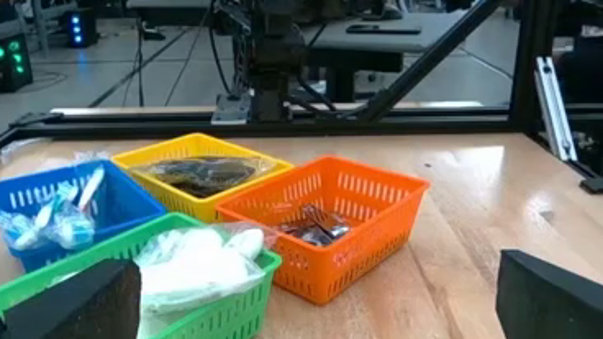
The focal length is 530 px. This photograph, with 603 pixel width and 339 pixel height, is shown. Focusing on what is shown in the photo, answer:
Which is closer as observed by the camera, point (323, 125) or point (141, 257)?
point (141, 257)

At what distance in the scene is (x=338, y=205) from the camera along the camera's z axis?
51.0cm

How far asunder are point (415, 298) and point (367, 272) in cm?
4.7

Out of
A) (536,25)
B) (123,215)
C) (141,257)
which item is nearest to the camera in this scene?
(141,257)

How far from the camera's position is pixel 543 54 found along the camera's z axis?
2.450ft

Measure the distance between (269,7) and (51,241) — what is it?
0.32 meters

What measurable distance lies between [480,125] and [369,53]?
47.2cm

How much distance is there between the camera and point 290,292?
40.3 centimetres

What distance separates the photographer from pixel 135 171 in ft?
1.53

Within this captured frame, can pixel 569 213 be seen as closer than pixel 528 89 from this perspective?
Yes

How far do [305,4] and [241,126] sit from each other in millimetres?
251

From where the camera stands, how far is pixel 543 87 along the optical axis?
73.1 cm

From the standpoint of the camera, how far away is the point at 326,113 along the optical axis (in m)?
0.81

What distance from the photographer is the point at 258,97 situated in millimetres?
763

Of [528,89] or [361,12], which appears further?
[528,89]

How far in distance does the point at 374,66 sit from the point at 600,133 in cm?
53.6

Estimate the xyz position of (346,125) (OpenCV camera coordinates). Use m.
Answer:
(0.064, -0.064, 0.774)

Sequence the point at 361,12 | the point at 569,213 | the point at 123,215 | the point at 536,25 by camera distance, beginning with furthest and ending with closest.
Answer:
the point at 536,25, the point at 361,12, the point at 569,213, the point at 123,215

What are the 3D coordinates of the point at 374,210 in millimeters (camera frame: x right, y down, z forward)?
(65, 37, 484)

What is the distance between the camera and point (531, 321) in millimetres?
96

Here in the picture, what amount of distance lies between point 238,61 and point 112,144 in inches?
8.42

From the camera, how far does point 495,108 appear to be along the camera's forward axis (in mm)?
832

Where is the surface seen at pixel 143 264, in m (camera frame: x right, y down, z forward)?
(-0.101, 0.061, 0.332)
